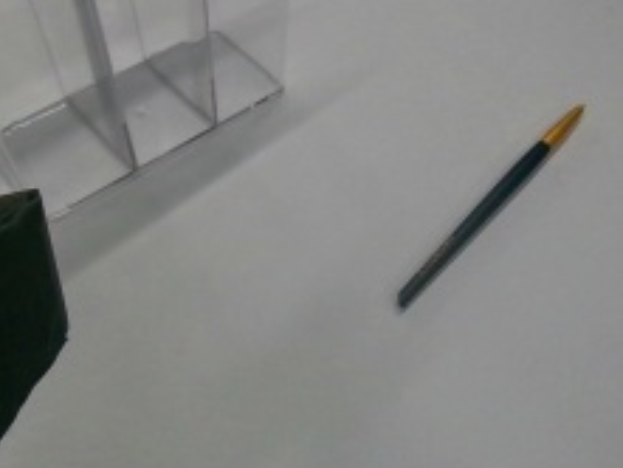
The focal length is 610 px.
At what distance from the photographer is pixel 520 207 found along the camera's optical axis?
0.856 feet

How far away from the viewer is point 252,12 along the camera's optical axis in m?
0.244

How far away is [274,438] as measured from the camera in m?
0.196

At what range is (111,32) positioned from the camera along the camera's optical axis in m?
0.204

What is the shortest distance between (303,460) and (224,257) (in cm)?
8.4

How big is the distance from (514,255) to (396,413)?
0.085 metres

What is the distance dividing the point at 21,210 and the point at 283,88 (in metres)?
0.226

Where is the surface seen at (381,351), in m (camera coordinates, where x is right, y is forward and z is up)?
(0.025, 0.217, -0.042)

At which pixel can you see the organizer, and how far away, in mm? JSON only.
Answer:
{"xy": [102, 49], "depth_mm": 206}

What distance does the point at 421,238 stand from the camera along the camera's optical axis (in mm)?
248

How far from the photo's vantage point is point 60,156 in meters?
0.225

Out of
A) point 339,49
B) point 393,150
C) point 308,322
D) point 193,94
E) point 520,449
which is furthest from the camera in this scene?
point 339,49

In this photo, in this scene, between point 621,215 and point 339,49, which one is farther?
point 339,49

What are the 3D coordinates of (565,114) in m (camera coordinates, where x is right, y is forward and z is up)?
(0.122, 0.296, 0.057)

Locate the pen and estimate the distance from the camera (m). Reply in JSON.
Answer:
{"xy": [491, 204], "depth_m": 0.255}

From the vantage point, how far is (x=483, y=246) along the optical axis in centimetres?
24.7

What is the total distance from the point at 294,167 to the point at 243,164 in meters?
0.022

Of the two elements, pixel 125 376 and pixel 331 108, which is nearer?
pixel 125 376

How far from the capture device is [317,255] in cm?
24.0
